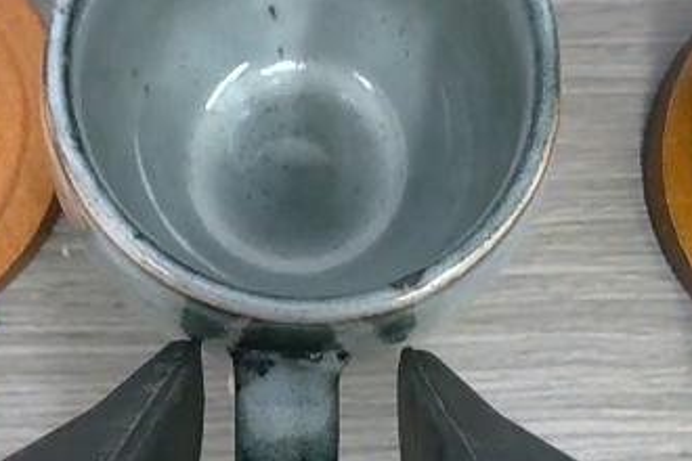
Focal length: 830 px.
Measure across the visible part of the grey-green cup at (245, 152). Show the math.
Real span ≈ 7.6 cm
Edges: (48, 34), (474, 290)
Span in pixels = sqrt((474 - 48)^2 + (290 - 34)^2) = 497 px
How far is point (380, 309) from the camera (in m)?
0.122
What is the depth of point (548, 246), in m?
0.218
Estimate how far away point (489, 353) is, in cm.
21.6
